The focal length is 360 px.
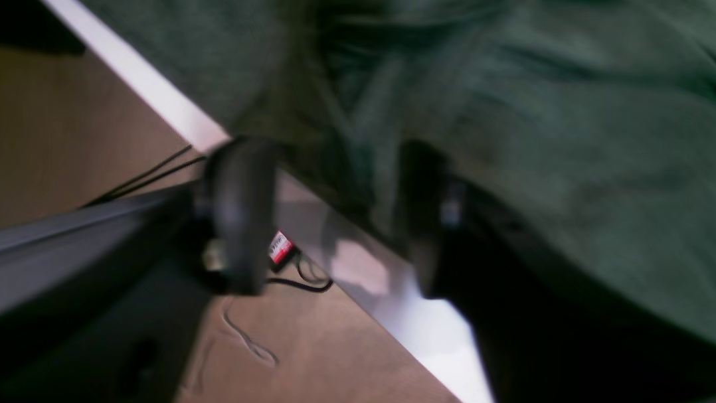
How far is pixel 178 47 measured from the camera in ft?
0.484

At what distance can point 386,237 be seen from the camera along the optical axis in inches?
5.86

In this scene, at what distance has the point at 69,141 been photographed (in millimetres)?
1004

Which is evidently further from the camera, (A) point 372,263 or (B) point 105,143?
(B) point 105,143

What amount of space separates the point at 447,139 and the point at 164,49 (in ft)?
0.404

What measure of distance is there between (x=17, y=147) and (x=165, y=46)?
1.322m

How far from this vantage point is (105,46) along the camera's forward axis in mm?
155

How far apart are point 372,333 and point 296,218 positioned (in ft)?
2.924

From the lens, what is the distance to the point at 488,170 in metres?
0.123

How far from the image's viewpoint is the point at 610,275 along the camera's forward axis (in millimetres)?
121

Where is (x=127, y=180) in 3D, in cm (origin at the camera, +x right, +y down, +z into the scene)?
(-65.9, -6.0, 99.8)

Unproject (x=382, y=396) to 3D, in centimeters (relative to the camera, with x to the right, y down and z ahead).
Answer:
(6.7, 53.4, 100.6)

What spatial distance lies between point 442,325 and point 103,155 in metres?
1.147

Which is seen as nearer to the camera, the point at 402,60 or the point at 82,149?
the point at 402,60

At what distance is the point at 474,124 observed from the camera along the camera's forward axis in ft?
0.402

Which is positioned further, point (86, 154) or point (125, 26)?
point (86, 154)

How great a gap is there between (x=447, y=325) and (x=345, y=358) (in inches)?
36.66

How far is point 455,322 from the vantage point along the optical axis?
15.6cm

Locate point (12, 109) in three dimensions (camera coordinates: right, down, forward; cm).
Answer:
(-103.8, -27.5, 101.7)

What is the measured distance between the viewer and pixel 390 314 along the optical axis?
16.0 cm
